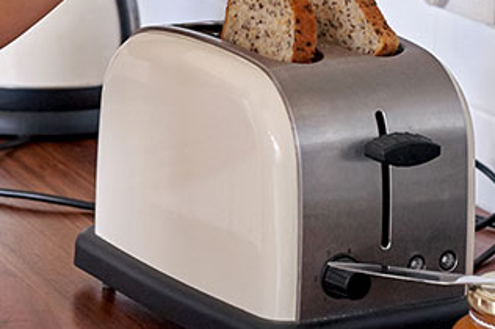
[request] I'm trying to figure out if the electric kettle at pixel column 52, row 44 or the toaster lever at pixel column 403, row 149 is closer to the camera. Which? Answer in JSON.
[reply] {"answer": "toaster lever"}
